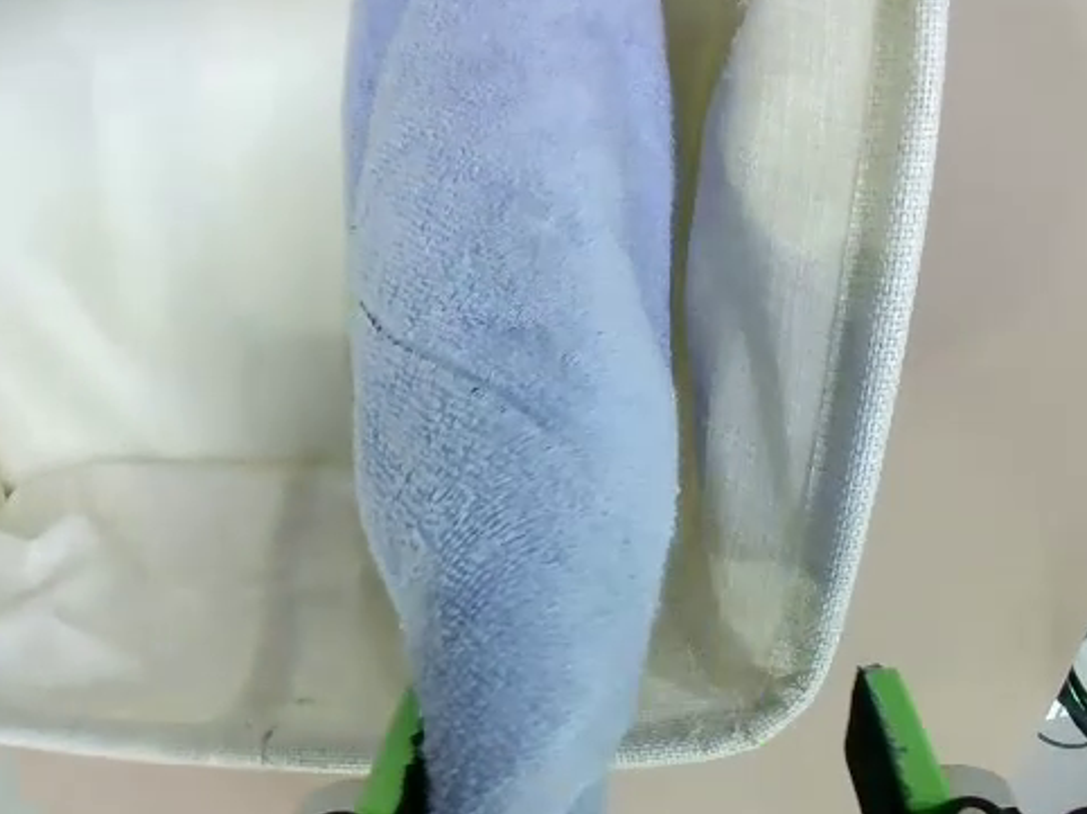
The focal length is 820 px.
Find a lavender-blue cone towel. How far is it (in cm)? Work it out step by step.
Pixel: (508, 386)
Edge pixels: (357, 456), (675, 451)
Span in pixels = √((675 - 357)² + (456 - 451)²) = 318 px
Real span ≈ 5.6 cm
Depth = focal length · real span / span in pixels = 820 · 5.6 / 318 = 14.4 cm
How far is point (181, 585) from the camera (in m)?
0.220
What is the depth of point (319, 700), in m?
0.195
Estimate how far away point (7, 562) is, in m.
0.206
